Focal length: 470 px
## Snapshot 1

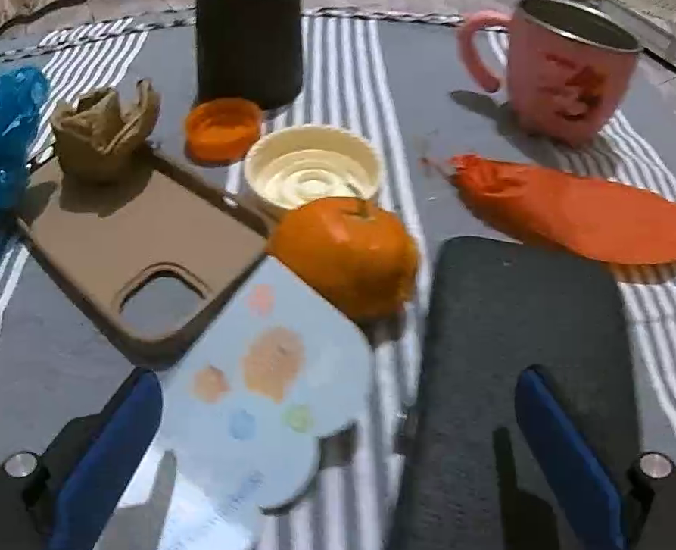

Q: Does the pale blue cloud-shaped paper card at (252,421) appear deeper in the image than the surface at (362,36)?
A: No
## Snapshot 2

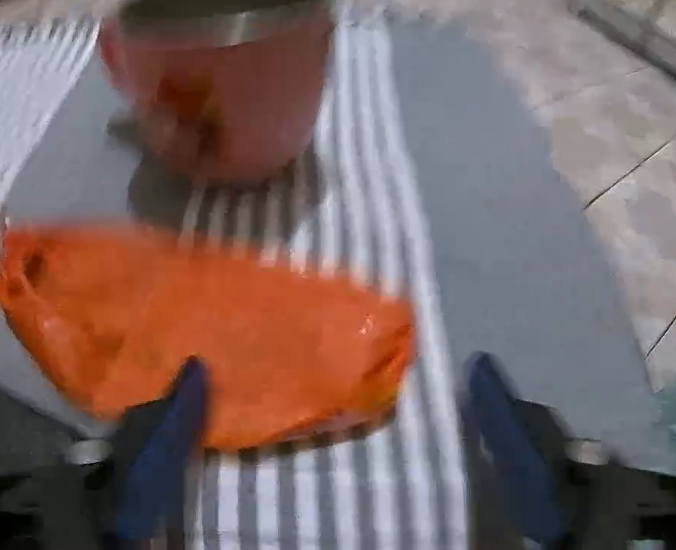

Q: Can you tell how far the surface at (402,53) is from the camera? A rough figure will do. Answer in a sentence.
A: I'd say 24 cm.
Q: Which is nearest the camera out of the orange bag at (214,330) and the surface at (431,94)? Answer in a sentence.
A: Pretty sure it's the orange bag at (214,330).
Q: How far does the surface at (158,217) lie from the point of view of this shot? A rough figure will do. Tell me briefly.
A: Maybe 16 cm.
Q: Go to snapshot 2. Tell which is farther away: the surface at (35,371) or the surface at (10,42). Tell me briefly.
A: The surface at (10,42), I'd say.
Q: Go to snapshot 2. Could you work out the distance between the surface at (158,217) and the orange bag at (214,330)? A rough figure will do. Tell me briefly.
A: Close to 6 cm.
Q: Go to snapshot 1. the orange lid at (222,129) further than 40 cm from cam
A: No
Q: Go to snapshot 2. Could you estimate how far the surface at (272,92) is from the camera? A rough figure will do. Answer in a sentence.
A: It's about 12 cm away.
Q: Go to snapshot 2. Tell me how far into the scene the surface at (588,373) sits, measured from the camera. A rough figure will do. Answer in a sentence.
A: It's 14 cm away.
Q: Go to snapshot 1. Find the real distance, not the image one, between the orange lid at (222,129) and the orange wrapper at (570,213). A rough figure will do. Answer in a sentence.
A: It's about 18 cm.
